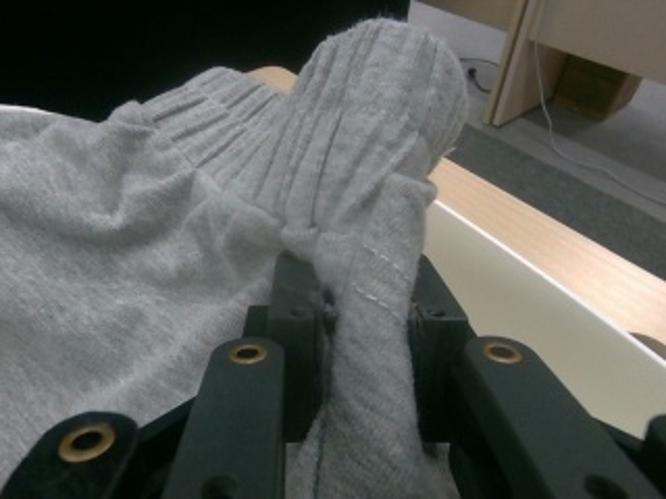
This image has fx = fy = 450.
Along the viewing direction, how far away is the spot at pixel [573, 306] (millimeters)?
about 230 millimeters
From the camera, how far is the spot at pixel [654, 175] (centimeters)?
about 160.4 centimeters
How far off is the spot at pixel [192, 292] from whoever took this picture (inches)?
about 5.7 inches
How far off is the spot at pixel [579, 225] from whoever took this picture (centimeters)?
about 143.0 centimeters
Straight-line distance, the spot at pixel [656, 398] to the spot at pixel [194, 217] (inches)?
about 8.5 inches
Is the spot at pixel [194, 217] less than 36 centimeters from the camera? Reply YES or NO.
YES
